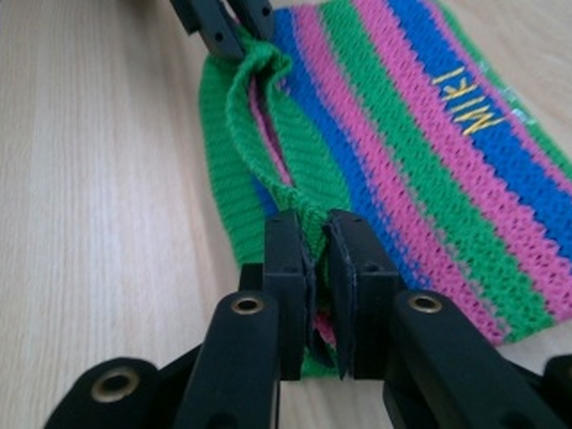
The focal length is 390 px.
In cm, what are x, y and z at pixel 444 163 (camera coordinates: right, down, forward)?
(6.3, -2.0, 15.5)

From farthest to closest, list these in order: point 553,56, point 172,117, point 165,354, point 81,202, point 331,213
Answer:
point 553,56 > point 172,117 > point 81,202 > point 165,354 > point 331,213

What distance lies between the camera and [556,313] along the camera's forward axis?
0.127m

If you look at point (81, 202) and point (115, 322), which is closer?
point (115, 322)

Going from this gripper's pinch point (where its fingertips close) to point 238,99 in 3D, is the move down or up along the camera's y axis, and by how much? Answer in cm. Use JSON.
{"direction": "up", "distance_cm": 5.3}

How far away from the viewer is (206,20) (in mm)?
143

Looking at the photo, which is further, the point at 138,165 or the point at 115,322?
the point at 138,165

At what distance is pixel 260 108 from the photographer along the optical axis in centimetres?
16.6

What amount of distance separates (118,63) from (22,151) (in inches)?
2.50

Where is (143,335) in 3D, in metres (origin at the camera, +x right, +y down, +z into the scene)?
(-0.048, 0.041, 0.131)

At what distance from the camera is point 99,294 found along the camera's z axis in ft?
0.452

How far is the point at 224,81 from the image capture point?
17.4 cm

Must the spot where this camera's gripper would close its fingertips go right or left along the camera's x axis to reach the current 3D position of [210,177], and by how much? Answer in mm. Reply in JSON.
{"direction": "left", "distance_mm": 39}

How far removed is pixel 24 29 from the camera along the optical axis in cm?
20.4

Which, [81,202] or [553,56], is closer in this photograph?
[81,202]

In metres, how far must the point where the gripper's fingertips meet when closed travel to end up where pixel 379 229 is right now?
0.040

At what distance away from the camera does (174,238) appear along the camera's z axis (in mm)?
149

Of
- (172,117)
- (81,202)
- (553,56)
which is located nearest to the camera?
(81,202)

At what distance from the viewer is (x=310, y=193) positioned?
0.140 meters

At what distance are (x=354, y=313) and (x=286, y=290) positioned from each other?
0.56 inches

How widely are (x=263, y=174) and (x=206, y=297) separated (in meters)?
0.048

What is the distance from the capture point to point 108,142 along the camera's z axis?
0.559 ft

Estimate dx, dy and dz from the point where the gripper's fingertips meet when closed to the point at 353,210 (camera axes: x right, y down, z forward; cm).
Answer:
(1.8, -0.8, 3.5)

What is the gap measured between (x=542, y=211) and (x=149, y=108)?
169mm

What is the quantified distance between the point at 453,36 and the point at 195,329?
17.0 centimetres

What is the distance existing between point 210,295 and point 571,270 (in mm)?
124

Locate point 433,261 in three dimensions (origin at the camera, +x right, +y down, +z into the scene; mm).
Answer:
(47, 15, 125)
